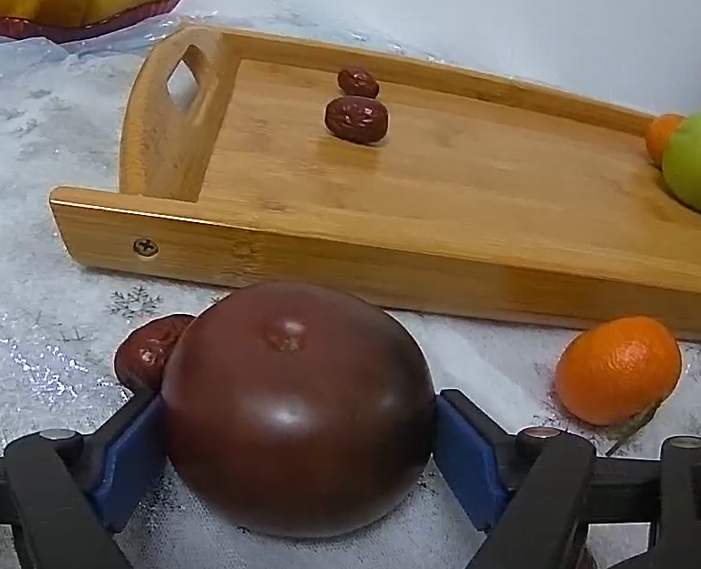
- Report the point-to-point distance between the point at (623, 160) and the point at (202, 370). Use cm.
- 34.6 centimetres
- Report the point-to-point distance between the point at (51, 281) and the point at (242, 333). Use cm.
- 10.0 centimetres
- Report the point-to-point distance between the point at (102, 372) and the point at (672, 131). Use cm.
- 36.5 centimetres
- Would you say the point at (675, 399) or the point at (623, 160) is farther from the camera?
- the point at (623, 160)
